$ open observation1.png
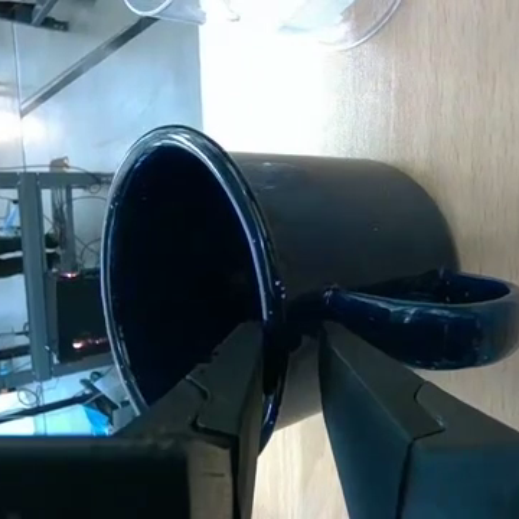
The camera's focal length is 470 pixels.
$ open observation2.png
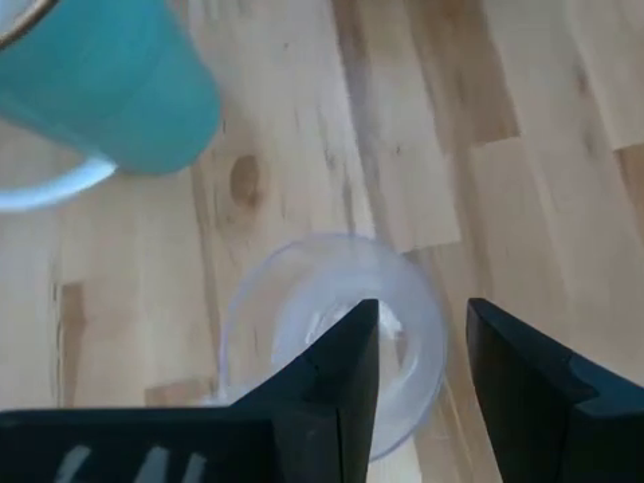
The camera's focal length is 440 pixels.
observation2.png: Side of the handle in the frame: left.
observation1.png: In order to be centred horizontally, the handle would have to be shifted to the left.
